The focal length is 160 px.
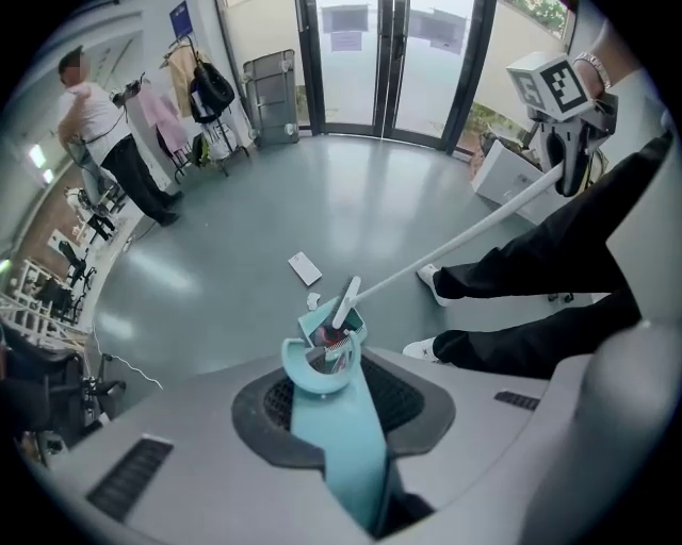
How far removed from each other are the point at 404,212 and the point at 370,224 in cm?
29.0

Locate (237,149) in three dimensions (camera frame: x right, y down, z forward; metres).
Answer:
(-1.286, -1.520, 1.507)

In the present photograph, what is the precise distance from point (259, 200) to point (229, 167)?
3.558ft

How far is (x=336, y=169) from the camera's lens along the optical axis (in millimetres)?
1341

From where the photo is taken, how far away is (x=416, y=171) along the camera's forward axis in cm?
132.8

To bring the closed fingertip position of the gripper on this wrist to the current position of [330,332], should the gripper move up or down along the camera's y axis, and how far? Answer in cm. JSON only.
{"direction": "down", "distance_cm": 22.6}

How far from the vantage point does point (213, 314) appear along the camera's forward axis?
766 mm

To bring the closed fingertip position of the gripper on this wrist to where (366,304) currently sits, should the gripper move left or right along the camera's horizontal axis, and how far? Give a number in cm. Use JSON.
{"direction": "right", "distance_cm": 11.9}

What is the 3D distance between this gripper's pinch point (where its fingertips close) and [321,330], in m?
0.64

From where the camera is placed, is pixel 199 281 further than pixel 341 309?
Yes

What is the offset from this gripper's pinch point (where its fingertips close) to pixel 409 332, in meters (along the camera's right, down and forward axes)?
(0.328, 0.246, 0.608)

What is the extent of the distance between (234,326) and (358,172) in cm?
149.6

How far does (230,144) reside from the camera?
134.9 centimetres

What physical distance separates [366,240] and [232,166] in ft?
6.42

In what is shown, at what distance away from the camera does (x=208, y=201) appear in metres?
1.26

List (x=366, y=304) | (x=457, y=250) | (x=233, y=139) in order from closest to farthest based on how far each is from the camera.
(x=366, y=304), (x=457, y=250), (x=233, y=139)

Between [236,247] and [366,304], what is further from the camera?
[236,247]

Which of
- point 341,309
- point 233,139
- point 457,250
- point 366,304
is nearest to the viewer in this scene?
point 341,309

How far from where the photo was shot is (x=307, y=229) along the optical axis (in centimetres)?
101.2

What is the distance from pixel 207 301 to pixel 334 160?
163.6 centimetres

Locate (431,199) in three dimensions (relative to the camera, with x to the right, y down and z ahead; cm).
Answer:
(73.3, -58.3, 114.0)

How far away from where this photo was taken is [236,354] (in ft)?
2.21

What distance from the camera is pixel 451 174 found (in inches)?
53.07

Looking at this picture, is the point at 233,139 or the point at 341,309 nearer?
the point at 341,309

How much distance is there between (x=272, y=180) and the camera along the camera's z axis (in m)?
1.31

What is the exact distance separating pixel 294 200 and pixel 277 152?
1.09m

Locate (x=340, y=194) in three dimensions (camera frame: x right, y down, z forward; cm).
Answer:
(0.0, -59.5, 116.6)
